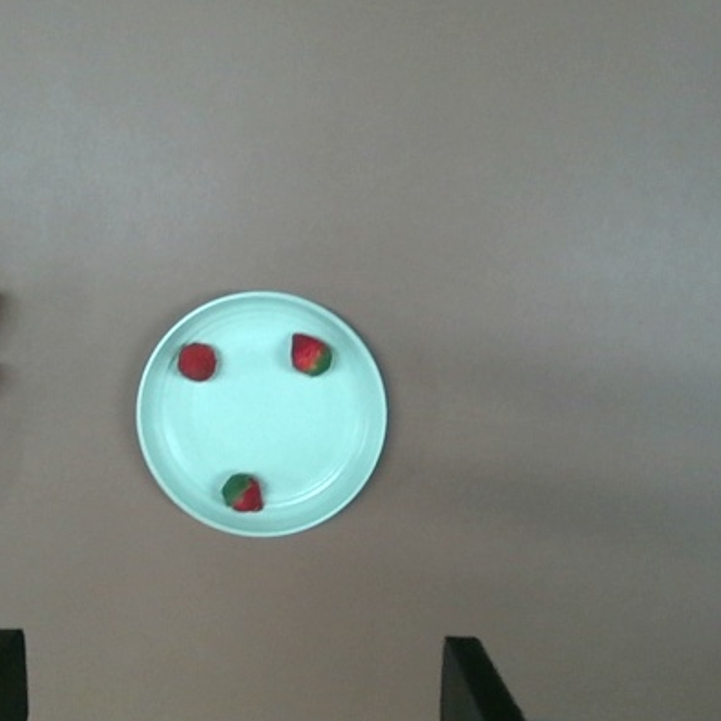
In camera coordinates, the mint-green plate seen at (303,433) has a depth of 585 mm.
Relative to where the gripper currently aims, the mint-green plate lies 30 mm to the right and 5 mm up.
The red strawberry seen at (243,491) sits 413 mm from the gripper's fingertips.
